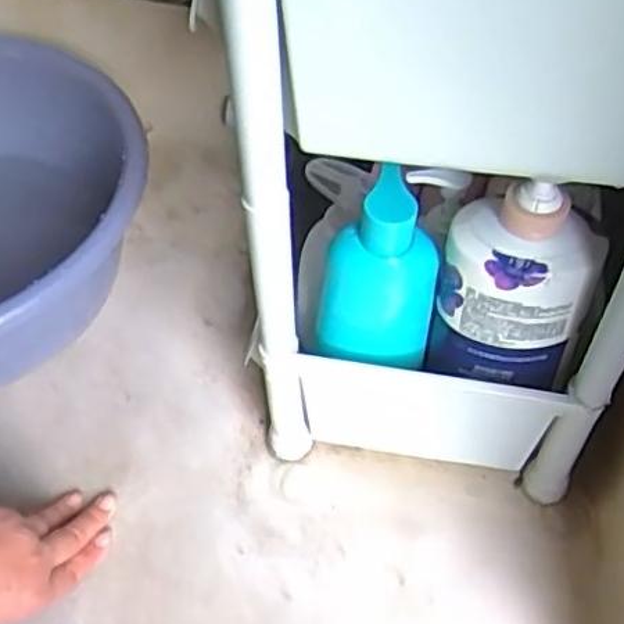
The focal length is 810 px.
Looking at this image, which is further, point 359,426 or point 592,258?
point 359,426

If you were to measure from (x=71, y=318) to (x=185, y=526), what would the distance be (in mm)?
177

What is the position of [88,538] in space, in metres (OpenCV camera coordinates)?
(-0.158, 0.160, 0.564)

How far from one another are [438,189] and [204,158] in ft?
1.174

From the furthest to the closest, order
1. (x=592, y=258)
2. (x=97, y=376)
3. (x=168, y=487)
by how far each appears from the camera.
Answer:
(x=97, y=376), (x=168, y=487), (x=592, y=258)

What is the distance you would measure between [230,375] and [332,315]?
16.1 cm

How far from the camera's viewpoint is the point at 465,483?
605mm

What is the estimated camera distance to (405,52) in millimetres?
339

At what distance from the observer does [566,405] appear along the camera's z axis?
0.501 meters

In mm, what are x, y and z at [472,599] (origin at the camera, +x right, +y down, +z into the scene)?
(111, 200, 556)

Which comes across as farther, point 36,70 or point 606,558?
point 36,70

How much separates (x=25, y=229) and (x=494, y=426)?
1.691ft

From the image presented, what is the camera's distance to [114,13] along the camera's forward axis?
2.561ft

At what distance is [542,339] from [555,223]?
78 mm

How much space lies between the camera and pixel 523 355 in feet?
1.661

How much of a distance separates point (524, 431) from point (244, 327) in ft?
0.862

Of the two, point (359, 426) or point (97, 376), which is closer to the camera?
point (359, 426)

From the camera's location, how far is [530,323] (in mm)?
482

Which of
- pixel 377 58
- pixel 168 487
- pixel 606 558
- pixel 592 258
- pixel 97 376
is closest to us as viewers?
pixel 377 58

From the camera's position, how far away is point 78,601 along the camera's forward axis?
0.551m

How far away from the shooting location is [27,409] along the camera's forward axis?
0.653 meters

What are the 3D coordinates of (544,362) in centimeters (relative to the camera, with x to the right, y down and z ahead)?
(14.6, 3.2, 50.9)

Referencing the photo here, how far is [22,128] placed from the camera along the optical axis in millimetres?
757
